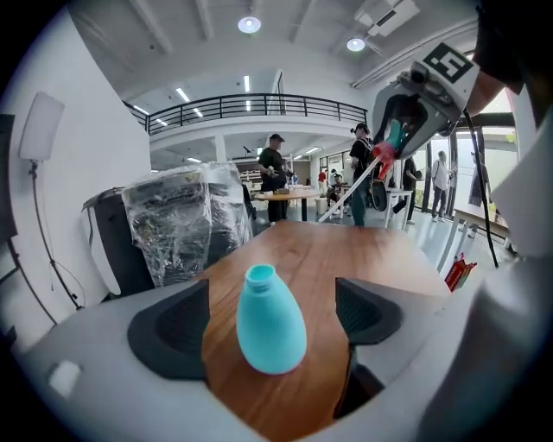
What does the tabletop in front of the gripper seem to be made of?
It seems to be made of wood.
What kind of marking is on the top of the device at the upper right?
A black and white square marker
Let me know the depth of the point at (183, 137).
Roughly 112.0 in.
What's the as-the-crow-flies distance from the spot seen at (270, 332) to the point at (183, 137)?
It's about 174.2 in.
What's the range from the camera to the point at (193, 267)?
Looks like 15.9 in.
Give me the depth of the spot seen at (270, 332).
The spot seen at (270, 332) sits about 3.3 in away.
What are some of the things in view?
A vase, gripper fingers, a table, people, a plastic-wrapped object, a railing and ceiling lights
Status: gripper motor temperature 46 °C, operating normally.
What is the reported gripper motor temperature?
46 °C
